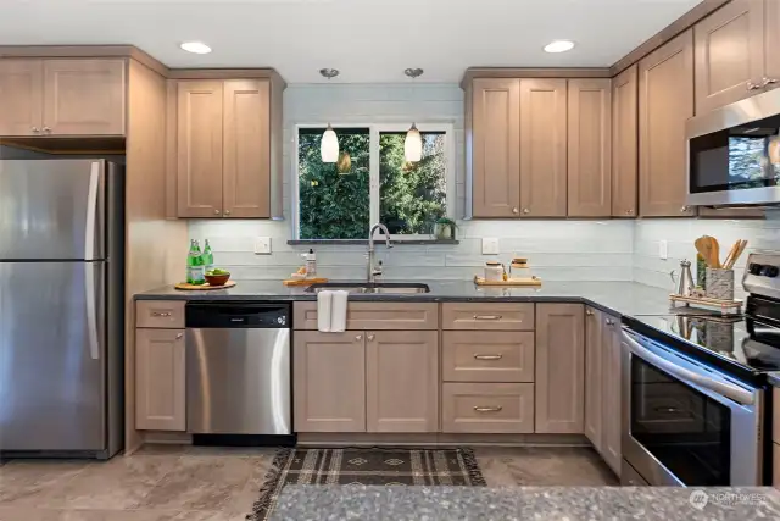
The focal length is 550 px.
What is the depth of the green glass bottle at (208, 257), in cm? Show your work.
Edge pixels: (205, 239), (211, 270)
Real size ≈ 20.8 cm
Size in the image = √((211 − 205)² + (270 − 239)²) = 32 px
Depth = focal length × real size / size in the image = 550 × 20.8 / 32 = 357.5 cm
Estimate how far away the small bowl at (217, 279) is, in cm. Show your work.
Edge pixels: (204, 277), (230, 276)
Real size ≈ 15.7 cm
Size in the image = √((230 − 204)² + (277 − 276)²) = 26 px
Depth = focal length × real size / size in the image = 550 × 15.7 / 26 = 332.1 cm
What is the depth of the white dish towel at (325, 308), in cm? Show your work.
Edge pixels: (324, 290), (324, 332)
Real size ≈ 22.9 cm
Size in the image = 332 − 290 = 42 px
Depth = focal length × real size / size in the image = 550 × 22.9 / 42 = 299.9 cm
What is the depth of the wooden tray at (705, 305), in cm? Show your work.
Edge pixels: (669, 301), (742, 308)
Real size ≈ 31.8 cm
Size in the image = √((742 − 669)² + (308 − 301)²) = 73 px
Depth = focal length × real size / size in the image = 550 × 31.8 / 73 = 239.6 cm
